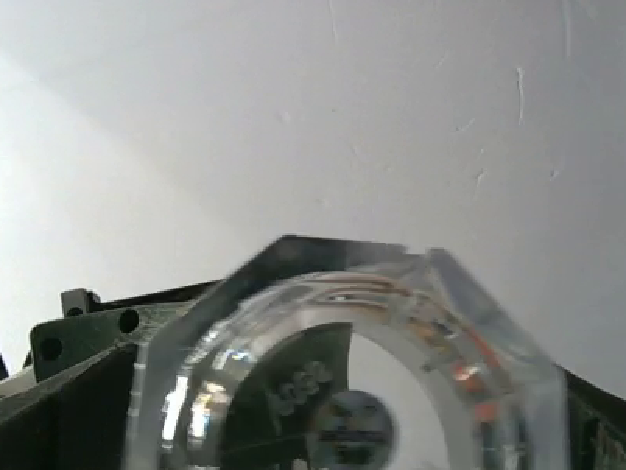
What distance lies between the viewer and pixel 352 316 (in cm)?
9.7

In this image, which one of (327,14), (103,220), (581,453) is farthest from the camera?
(103,220)

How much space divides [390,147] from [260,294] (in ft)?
2.104

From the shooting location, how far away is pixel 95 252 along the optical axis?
837mm

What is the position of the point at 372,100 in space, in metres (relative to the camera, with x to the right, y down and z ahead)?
(0.070, -0.154, 0.718)

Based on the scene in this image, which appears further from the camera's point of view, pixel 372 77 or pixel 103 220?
pixel 103 220

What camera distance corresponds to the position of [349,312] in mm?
97

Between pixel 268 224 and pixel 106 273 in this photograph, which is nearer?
pixel 268 224

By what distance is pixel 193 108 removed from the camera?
77.0 centimetres

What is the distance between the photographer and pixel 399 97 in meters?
0.710

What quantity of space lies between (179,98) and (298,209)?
197 millimetres

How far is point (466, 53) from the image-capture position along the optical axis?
2.246 ft

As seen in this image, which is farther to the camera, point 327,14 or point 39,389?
point 327,14

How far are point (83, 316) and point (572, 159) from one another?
601 millimetres

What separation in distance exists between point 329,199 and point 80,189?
33.3 centimetres

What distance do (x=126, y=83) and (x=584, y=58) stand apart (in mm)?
536

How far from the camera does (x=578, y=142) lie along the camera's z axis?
2.198ft

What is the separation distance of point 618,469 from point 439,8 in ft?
2.206

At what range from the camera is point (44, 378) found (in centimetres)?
20.9

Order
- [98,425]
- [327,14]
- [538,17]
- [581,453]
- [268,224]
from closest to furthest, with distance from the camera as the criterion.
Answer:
1. [581,453]
2. [98,425]
3. [538,17]
4. [327,14]
5. [268,224]

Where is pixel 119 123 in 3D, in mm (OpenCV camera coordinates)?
(-242, -138, 796)

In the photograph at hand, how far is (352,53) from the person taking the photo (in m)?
0.715

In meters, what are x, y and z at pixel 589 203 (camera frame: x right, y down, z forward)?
(0.312, -0.036, 0.677)
